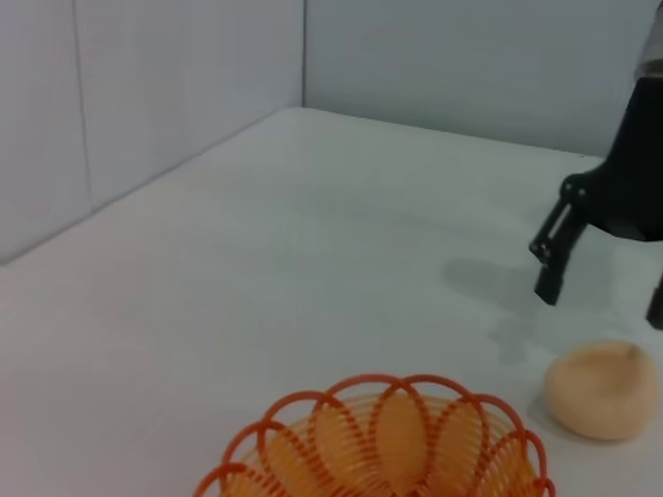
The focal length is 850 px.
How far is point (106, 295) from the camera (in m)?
0.548
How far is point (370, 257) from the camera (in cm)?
63.7
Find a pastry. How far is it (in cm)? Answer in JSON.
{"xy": [600, 389], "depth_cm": 45.5}
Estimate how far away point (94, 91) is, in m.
0.619
